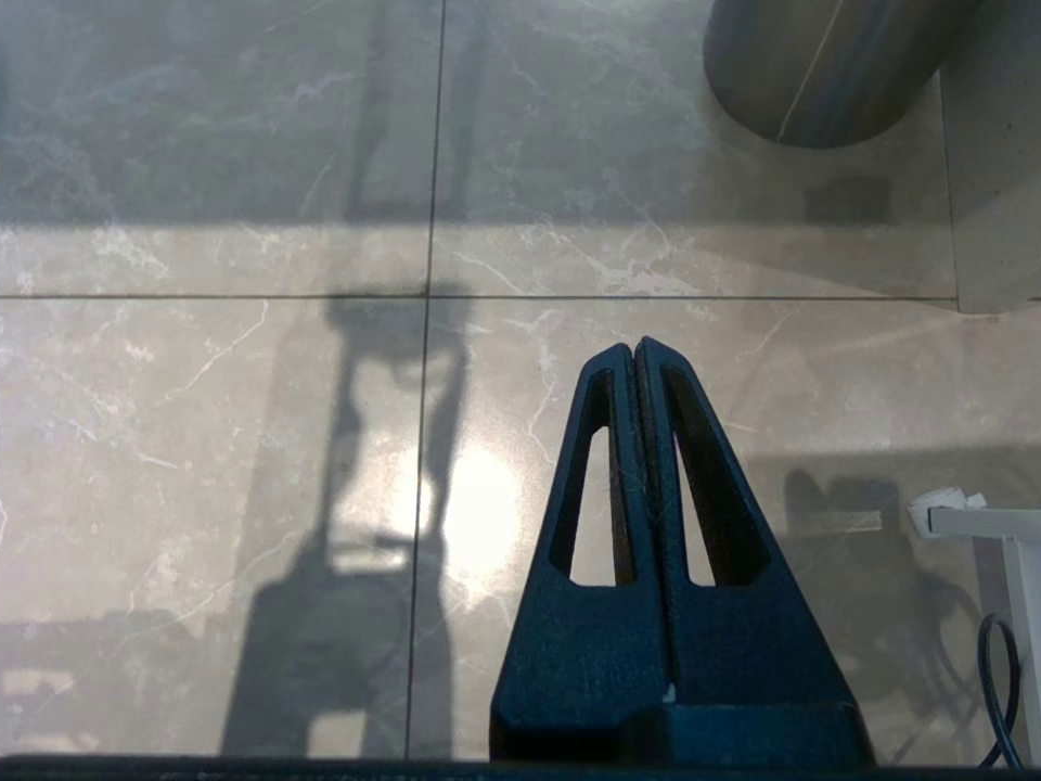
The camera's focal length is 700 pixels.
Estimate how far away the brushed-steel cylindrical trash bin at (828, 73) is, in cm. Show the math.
Physical size: about 19.8 cm
Opposite edges: (706, 73), (932, 73)
Apparent size = 932 - 706 = 226 px
Distance from the camera = focal length * physical size / apparent size = 700 * 19.8 / 226 = 61.3 cm
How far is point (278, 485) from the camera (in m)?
0.642
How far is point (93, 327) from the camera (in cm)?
67.2
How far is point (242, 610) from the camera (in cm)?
62.7
